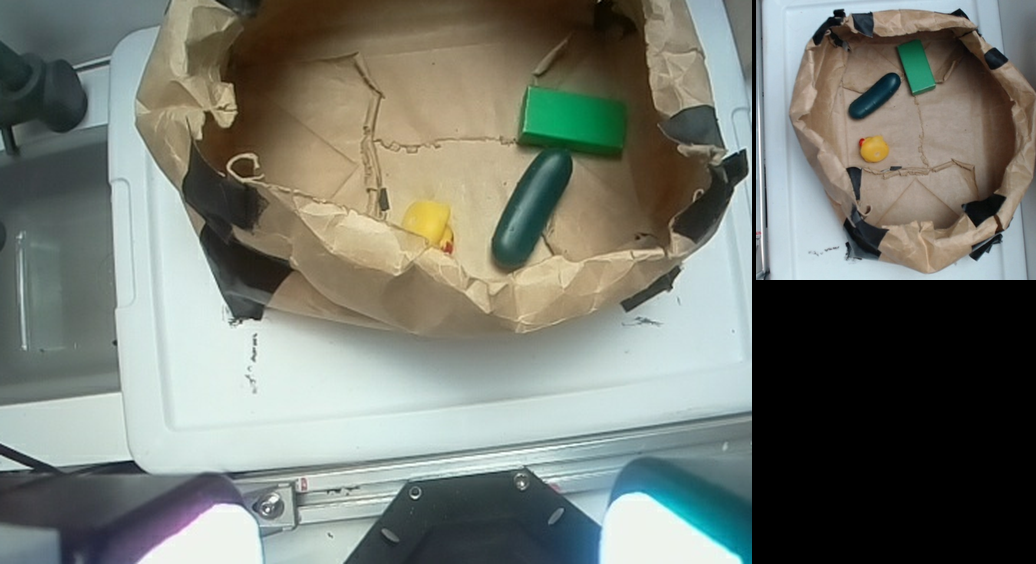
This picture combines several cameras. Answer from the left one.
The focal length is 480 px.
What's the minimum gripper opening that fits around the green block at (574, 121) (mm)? around 34 millimeters
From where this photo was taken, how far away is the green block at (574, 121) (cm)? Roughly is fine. around 28 centimeters
